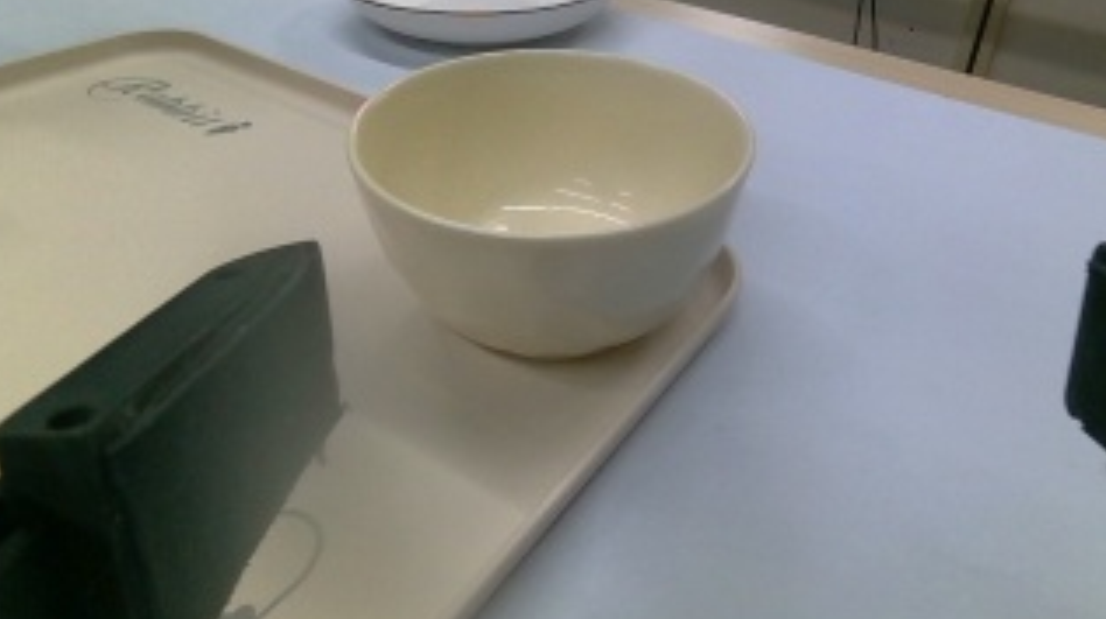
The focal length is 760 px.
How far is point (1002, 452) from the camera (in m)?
0.219
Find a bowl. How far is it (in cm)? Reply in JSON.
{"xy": [554, 162], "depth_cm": 30.1}
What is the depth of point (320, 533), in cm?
18.7
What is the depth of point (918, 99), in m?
0.416
